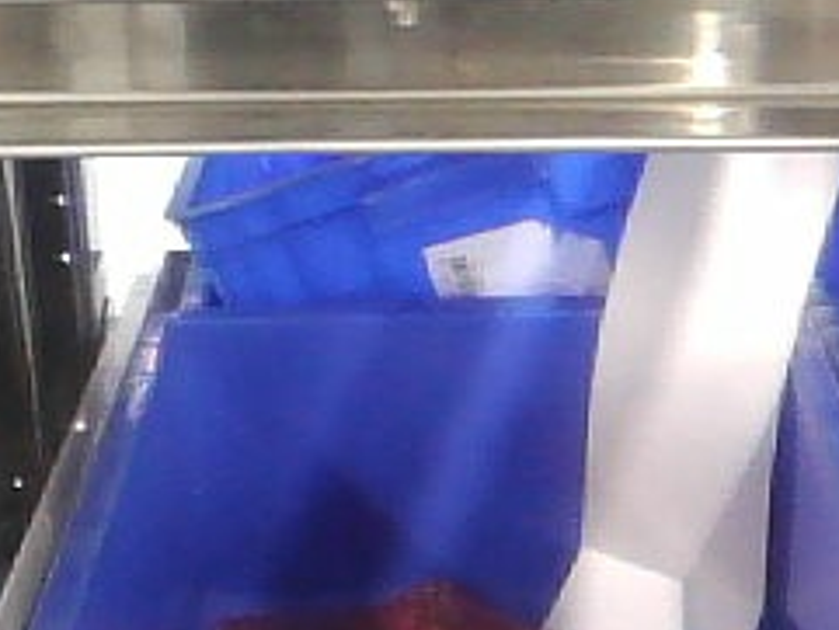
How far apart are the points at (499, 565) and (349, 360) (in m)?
0.147
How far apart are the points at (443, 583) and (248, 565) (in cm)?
11.0
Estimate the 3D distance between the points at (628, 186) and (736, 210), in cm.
7.1
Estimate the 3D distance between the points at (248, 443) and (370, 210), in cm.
14.5
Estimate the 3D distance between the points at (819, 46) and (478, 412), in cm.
61.8
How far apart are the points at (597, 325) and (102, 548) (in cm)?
30.7
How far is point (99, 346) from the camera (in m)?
1.270
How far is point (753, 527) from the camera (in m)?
0.890
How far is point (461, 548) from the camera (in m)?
0.958
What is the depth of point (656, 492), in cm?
91.1
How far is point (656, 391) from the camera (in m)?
0.899
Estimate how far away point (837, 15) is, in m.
0.348
